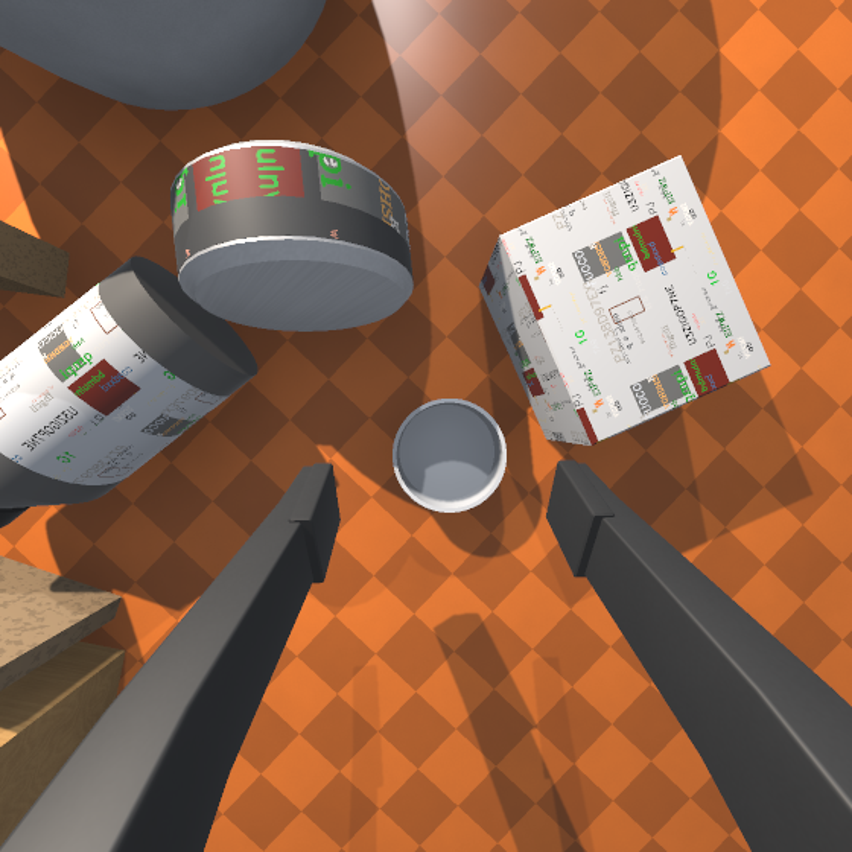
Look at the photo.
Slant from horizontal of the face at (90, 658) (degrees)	90
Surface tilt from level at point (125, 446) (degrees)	67
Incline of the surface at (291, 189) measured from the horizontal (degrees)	16
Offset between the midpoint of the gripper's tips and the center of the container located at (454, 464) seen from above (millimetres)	11
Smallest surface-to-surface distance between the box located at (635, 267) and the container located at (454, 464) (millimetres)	24
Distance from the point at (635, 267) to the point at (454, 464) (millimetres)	113
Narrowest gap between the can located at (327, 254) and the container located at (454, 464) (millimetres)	44
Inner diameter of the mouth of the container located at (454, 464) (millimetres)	49
